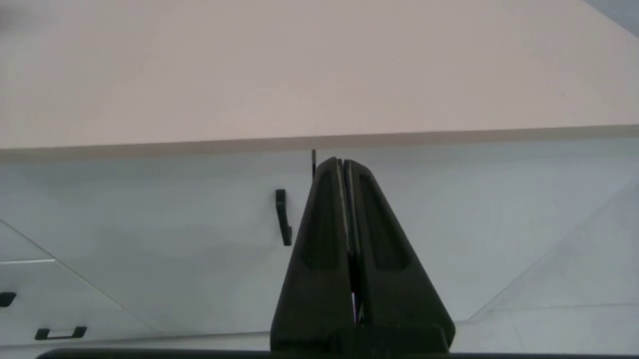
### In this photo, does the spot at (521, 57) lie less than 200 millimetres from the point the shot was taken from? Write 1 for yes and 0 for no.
0

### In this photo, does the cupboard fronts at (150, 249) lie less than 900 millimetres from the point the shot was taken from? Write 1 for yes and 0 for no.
1

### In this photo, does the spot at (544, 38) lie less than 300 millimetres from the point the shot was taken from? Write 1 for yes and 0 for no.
0

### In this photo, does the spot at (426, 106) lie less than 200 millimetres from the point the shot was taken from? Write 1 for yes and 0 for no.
0

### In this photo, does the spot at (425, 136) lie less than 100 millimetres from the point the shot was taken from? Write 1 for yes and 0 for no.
0

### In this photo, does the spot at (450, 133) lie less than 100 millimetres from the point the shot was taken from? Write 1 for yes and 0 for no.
0

